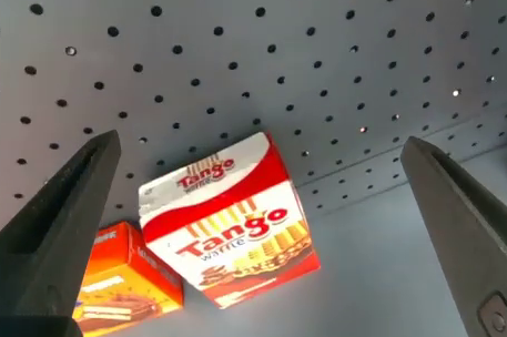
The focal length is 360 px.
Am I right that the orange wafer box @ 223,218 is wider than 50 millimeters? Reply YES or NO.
YES
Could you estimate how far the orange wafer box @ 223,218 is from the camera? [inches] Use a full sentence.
The orange wafer box @ 223,218 sits 9.0 inches from the camera.
